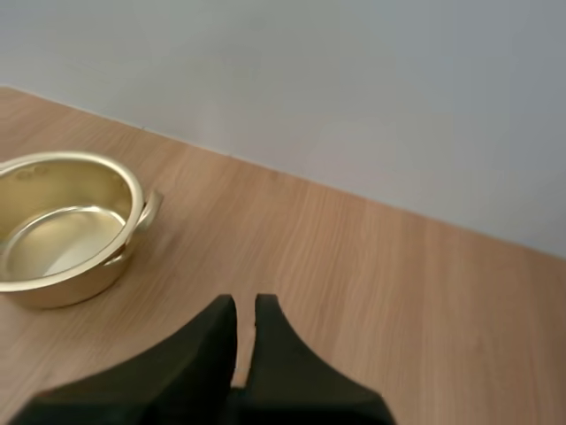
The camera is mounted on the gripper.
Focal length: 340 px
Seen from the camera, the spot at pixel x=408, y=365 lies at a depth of 32.2 centimeters.
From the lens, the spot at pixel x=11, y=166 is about 32.8 centimeters away.
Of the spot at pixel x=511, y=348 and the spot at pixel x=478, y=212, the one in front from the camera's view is the spot at pixel x=511, y=348.
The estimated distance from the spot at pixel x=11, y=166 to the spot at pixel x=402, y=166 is 41.6 centimeters.
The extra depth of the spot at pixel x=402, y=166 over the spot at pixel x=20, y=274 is 8.8 centimeters.
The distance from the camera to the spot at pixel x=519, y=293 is 39.2 centimeters.
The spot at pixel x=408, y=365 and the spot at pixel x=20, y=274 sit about 38.0 centimeters from each other.
